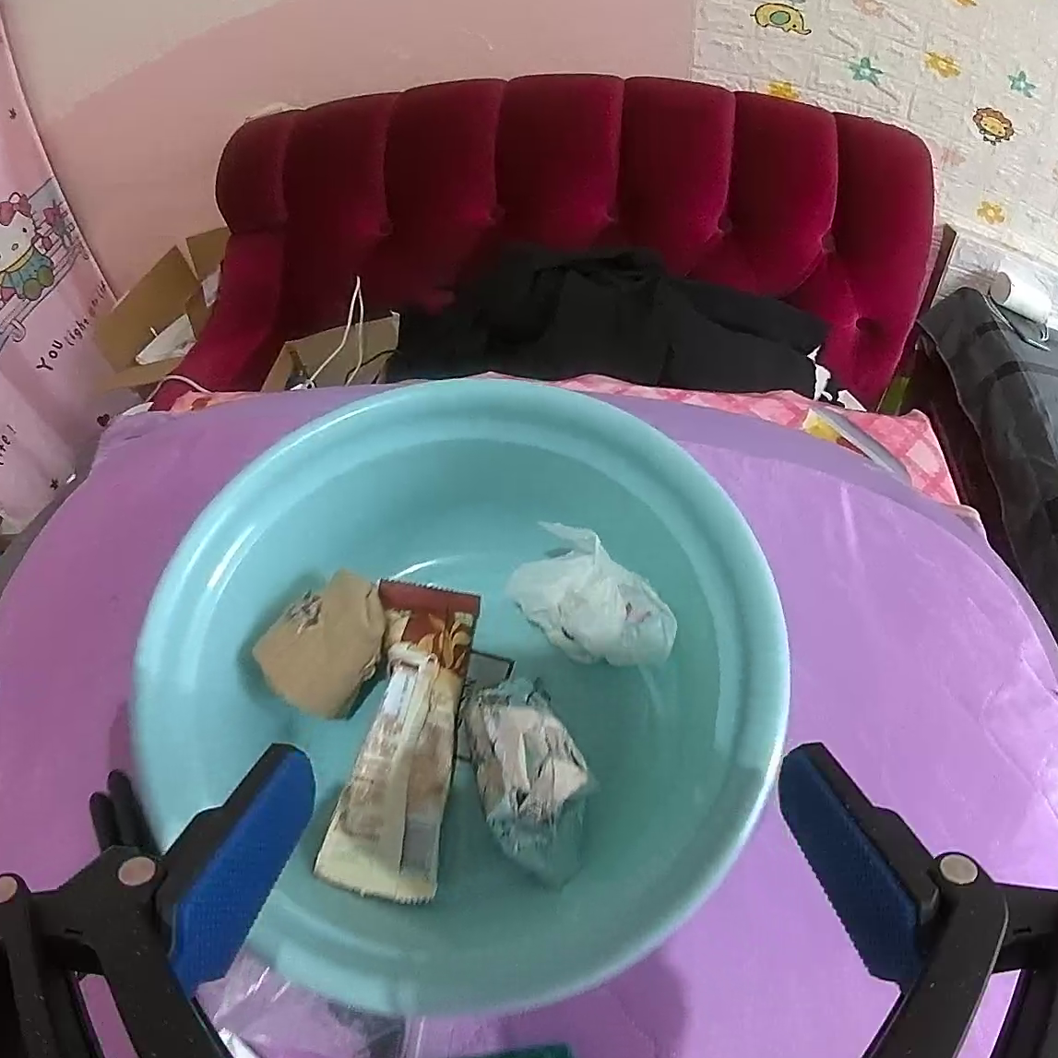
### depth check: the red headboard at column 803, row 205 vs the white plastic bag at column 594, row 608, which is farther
the red headboard

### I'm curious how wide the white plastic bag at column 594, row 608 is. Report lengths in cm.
~7.0 centimeters

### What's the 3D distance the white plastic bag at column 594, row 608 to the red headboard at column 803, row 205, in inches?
~32.1 inches

